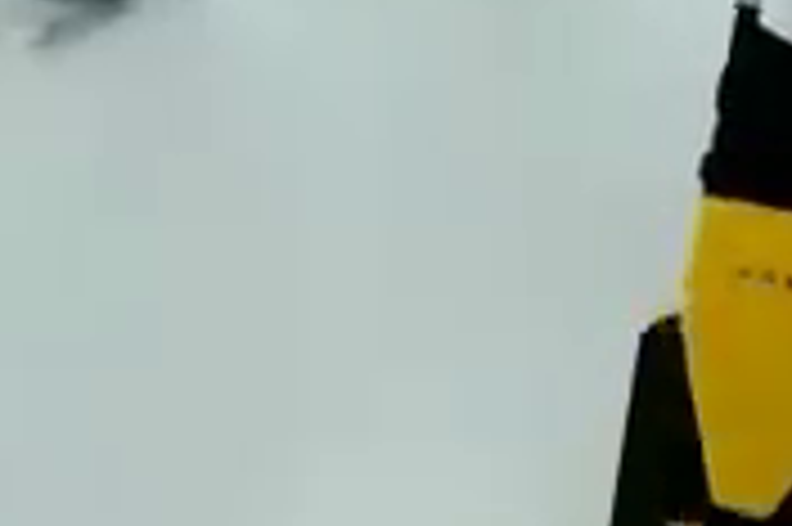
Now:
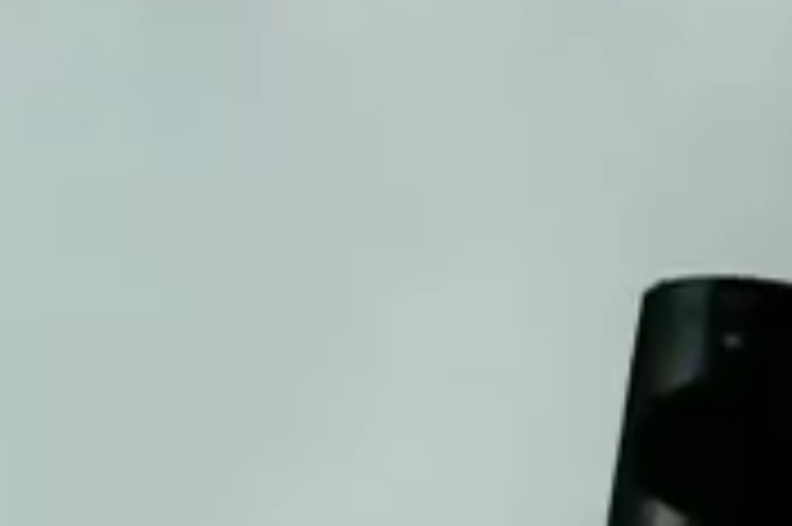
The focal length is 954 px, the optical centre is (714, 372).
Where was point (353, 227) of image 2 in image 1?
[254, 337]
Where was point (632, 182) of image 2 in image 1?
[535, 281]
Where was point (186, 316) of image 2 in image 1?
[90, 432]
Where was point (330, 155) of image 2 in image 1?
[236, 263]
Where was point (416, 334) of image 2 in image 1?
[312, 449]
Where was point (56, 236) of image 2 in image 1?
out of view
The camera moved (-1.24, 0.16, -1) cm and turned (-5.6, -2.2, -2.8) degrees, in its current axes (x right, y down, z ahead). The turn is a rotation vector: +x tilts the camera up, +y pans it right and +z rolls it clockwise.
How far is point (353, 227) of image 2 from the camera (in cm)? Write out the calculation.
Same point in image 1: (254, 337)
Lens distortion: too large to triangulate
Depth ≈ 22.7 cm
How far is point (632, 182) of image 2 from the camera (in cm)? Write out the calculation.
Same point in image 1: (535, 281)
Lens distortion: small
With the camera's turn undone = (535, 281) rotated by (5.6, 2.2, 2.8) degrees = (577, 179)
Parallax in x = 577 - 632 = -55 px
Pixels from centre = 577 - 714 = -137 px
Depth = (focal length * move right - pixels from centre * move ahead) / parallax = (954 * (-1.24) - (-137) * (-1)) / (-55) = (-1182.96 - 137) / (-55) = -1319.96 / (-55) = 24.0 cm
